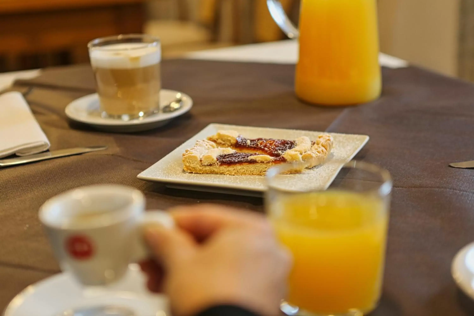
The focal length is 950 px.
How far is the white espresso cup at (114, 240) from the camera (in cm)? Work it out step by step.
Edges: (40, 221), (172, 221)
Real span ≈ 8.4 cm
Span in pixels = 172 - 40 = 132 px
Distance = focal length * real span / span in pixels = 950 * 8.4 / 132 = 60.5 cm
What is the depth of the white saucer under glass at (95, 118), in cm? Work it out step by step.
Edges: (64, 112), (193, 105)
Real span ≈ 13.2 cm
Span in pixels = sqrt((193 - 64)^2 + (112 - 105)^2) = 129 px
Distance = focal length * real span / span in pixels = 950 * 13.2 / 129 = 97.2 cm
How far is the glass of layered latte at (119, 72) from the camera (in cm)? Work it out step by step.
Edges: (126, 34), (126, 120)
Real span ≈ 8.8 cm
Span in pixels = 120 - 34 = 86 px
Distance = focal length * real span / span in pixels = 950 * 8.8 / 86 = 97.2 cm
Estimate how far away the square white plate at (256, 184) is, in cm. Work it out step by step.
Edges: (137, 177), (367, 137)
Real span ≈ 19.5 cm
Span in pixels = sqrt((367 - 137)^2 + (177 - 137)^2) = 233 px
Distance = focal length * real span / span in pixels = 950 * 19.5 / 233 = 79.5 cm
